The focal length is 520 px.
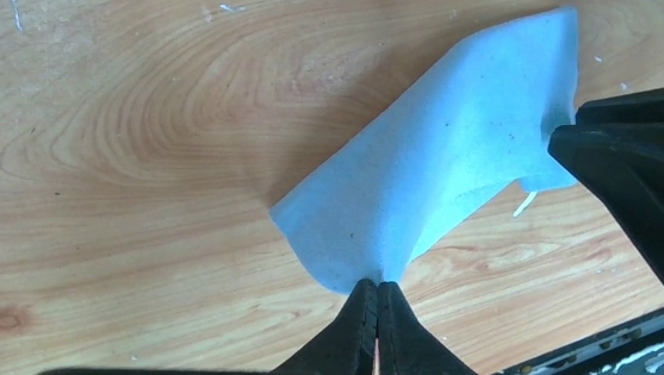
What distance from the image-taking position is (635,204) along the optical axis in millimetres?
156

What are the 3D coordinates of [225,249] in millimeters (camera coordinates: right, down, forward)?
(-38, 23, 190)

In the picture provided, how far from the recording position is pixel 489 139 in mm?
185

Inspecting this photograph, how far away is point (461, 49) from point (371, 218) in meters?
0.071

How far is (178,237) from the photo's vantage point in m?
0.183

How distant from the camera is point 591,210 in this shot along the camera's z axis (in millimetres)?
236

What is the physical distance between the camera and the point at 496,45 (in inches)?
7.07

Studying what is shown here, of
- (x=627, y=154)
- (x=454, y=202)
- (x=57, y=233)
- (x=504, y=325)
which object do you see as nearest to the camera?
(x=627, y=154)

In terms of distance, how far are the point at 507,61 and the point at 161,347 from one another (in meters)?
0.166

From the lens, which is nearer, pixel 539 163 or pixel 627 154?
pixel 627 154

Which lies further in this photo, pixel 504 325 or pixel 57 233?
pixel 504 325

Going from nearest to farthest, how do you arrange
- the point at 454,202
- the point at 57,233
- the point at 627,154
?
1. the point at 627,154
2. the point at 57,233
3. the point at 454,202

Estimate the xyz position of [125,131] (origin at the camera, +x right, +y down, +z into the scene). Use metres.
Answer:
(-0.062, -0.017, 0.165)

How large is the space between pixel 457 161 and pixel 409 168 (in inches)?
0.97

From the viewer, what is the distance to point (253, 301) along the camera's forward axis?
203 millimetres

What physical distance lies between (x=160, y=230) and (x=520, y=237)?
6.04 inches

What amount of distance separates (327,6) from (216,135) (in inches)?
2.13

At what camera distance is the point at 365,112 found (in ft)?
0.604

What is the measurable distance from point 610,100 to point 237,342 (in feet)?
0.546

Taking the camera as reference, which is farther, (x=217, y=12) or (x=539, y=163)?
(x=539, y=163)

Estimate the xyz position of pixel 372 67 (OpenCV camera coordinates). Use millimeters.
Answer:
(14, -41, 178)

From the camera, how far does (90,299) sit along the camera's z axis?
0.601ft

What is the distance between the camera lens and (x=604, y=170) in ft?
0.521
